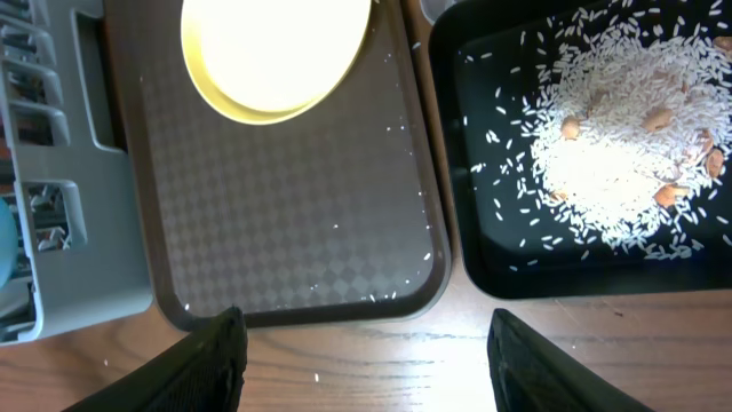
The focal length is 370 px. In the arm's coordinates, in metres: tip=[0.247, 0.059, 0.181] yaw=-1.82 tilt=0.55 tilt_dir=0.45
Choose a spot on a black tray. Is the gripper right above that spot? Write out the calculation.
Black tray: at (482, 23)
Where the gripper would land: (457, 252)
Offset right in the image ≈ 0.016 m
Offset up in the image ≈ 0.154 m
Image right, in the arm's axes = (cos(yaw), sin(yaw)) = (cos(-1.82), sin(-1.82)) = (-0.247, -0.969)
Image up, in the arm's axes = (-sin(yaw), cos(yaw)) = (0.969, -0.247)
Move = offset right × image right + offset up × image up = 0.016 × (-0.247, -0.969) + 0.154 × (0.969, -0.247) = (0.145, -0.054) m
Goal = tip + move = (0.247, 0.059) + (0.145, -0.054) = (0.392, 0.005) m
Distance to move = √(0.145² + (-0.054)²) = 0.155 m
Lined up (within 0.02 m)? 0.155 ≥ 0.02, so no
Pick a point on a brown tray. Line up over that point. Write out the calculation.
Brown tray: at (291, 211)
Where the gripper would land: (457, 252)
Offset right in the image ≈ -0.143 m
Offset up in the image ≈ 0.027 m
Image right, in the arm's axes = (cos(yaw), sin(yaw)) = (cos(-1.82), sin(-1.82)) = (-0.247, -0.969)
Image up, in the arm's axes = (-sin(yaw), cos(yaw)) = (0.969, -0.247)
Move = offset right × image right + offset up × image up = -0.143 × (-0.247, -0.969) + 0.027 × (0.969, -0.247) = (0.061, 0.132) m
Goal = tip + move = (0.247, 0.059) + (0.061, 0.132) = (0.308, 0.191) m
Distance to move = √(0.061² + 0.132²) = 0.145 m
Lined up to begin with (within 0.02 m)? 0.145 ≥ 0.02, so no
